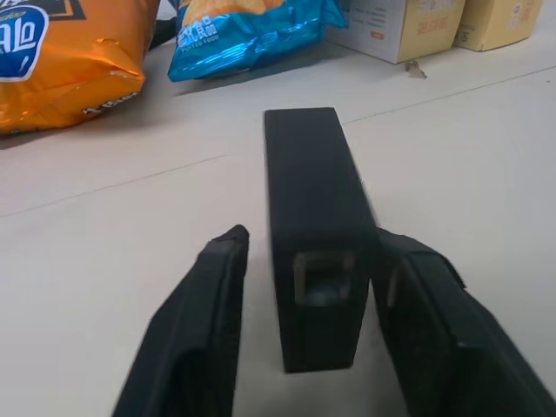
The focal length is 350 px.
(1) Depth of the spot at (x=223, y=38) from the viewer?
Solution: The depth is 0.249 metres.
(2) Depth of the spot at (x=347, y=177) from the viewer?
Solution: The depth is 0.087 metres.
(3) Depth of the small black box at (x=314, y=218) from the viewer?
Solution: The depth is 0.077 metres.
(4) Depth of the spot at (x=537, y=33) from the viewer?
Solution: The depth is 0.308 metres.
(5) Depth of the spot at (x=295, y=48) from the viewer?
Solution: The depth is 0.271 metres.
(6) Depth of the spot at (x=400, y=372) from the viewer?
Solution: The depth is 0.082 metres.
